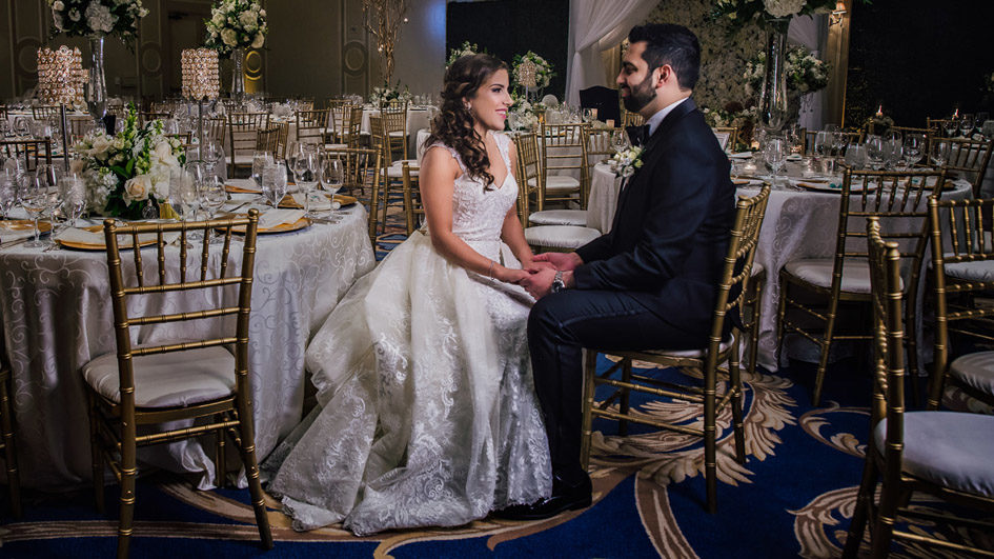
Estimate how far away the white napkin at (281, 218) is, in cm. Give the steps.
Endpoints: (258, 223), (305, 212)
Physical size ≈ 17.8 cm
Size in pixels = √((305 - 258)² + (223 - 212)²) = 48 px
Focal length ≈ 850 px
Depth = focal length · physical size / size in pixels = 850 · 17.8 / 48 = 315.2 cm
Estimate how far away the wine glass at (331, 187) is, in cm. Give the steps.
Endpoints: (332, 158), (332, 211)
Physical size ≈ 20.6 cm
Size in pixels = 211 - 158 = 53 px
Depth = focal length · physical size / size in pixels = 850 · 20.6 / 53 = 330.4 cm
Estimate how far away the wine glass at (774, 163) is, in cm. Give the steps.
Endpoints: (778, 136), (770, 183)
Physical size ≈ 23.8 cm
Size in pixels = √((778 - 770)² + (183 - 136)²) = 48 px
Depth = focal length · physical size / size in pixels = 850 · 23.8 / 48 = 421.5 cm
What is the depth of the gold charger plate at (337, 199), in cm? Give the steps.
Endpoints: (281, 201), (356, 202)
Physical size ≈ 31.6 cm
Size in pixels = √((356 - 281)² + (202 - 201)²) = 75 px
Depth = focal length · physical size / size in pixels = 850 · 31.6 / 75 = 358.1 cm
